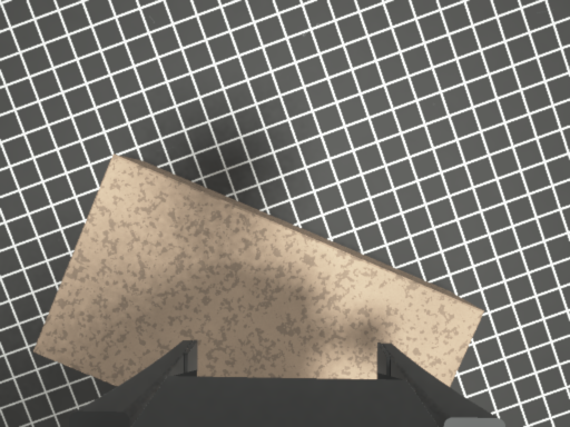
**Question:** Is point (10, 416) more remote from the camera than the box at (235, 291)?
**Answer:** Yes.

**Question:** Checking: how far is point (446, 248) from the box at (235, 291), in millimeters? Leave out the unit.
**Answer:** 114

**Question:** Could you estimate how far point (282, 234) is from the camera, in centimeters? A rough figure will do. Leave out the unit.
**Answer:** 17

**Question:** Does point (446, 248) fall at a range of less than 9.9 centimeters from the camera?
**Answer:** No.

